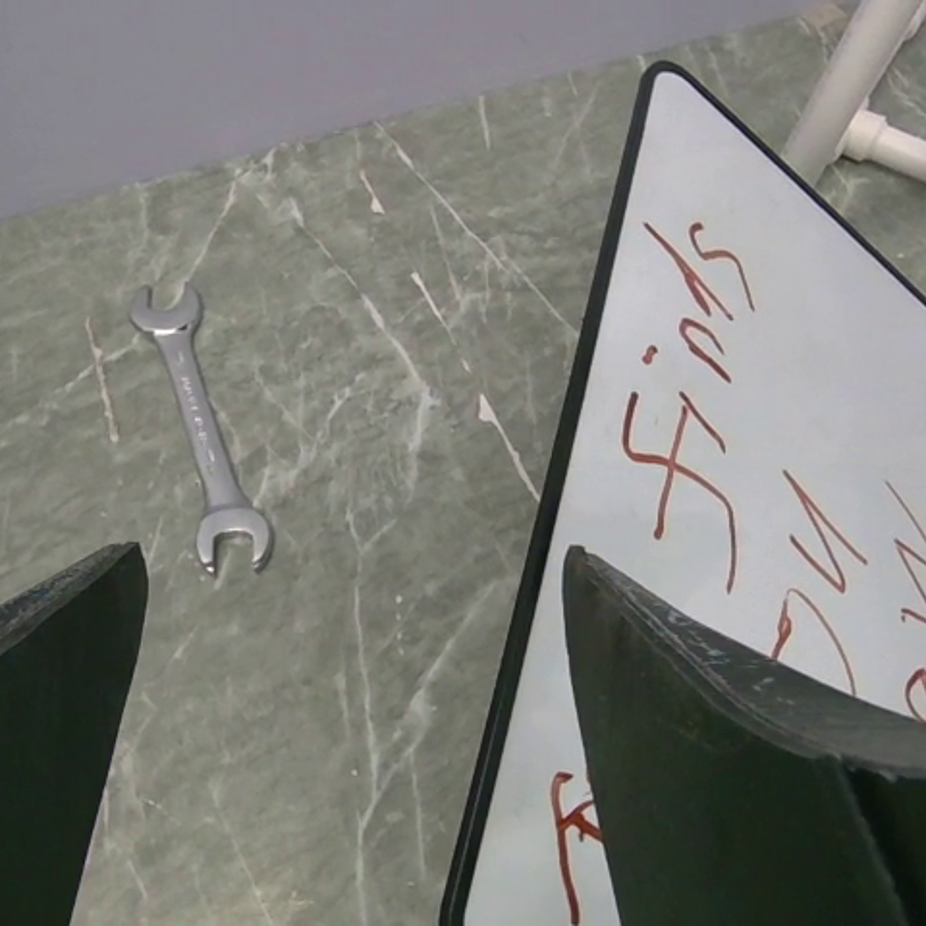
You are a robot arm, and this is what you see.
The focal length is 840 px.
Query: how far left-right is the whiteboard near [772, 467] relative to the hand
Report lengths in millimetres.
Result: 171 mm right
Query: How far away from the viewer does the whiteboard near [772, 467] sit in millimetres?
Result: 358 mm
